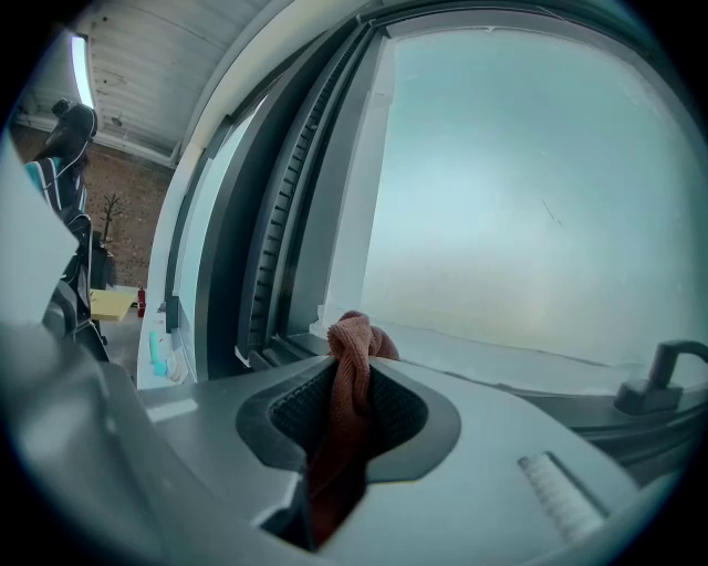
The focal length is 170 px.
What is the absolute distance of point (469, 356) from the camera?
11.8 centimetres

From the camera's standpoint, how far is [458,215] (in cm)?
13.6

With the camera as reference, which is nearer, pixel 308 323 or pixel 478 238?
pixel 478 238

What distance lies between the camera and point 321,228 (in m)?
0.179

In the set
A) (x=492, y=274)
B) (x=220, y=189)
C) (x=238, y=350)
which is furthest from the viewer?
(x=220, y=189)

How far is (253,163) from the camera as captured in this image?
140mm

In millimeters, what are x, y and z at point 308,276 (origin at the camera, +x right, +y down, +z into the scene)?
(-49, 0, 174)

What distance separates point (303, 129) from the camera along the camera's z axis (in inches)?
5.66

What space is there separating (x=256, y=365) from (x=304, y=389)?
3.63 inches

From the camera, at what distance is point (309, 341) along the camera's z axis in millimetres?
163

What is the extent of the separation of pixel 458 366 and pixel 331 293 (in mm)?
153

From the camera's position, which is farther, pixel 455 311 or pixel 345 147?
pixel 345 147

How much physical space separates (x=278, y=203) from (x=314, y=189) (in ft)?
0.137

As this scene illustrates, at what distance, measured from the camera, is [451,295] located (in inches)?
5.26

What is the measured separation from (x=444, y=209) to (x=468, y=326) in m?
0.110

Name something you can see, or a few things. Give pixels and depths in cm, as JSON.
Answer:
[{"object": "crumpled rust-red cloth", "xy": [355, 331], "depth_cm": 10.1}]

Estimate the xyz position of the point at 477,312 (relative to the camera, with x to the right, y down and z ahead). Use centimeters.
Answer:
(10.4, 3.0, 12.1)

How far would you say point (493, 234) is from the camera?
119 millimetres
